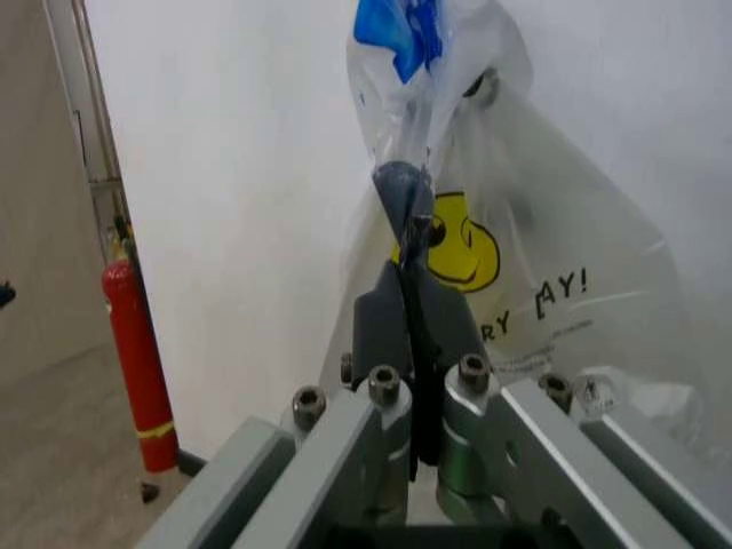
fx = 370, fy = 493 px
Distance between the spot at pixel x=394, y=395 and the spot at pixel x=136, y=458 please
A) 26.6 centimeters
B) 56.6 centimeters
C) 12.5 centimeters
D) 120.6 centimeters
D
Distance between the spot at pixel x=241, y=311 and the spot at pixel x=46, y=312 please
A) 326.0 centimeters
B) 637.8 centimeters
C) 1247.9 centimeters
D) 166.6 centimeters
D
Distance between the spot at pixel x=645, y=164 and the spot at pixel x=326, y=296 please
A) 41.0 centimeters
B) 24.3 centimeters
A
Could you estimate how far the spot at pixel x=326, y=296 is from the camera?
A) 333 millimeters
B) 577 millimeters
B
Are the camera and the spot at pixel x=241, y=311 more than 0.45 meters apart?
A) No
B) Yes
B
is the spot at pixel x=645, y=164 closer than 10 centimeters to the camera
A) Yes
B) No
B
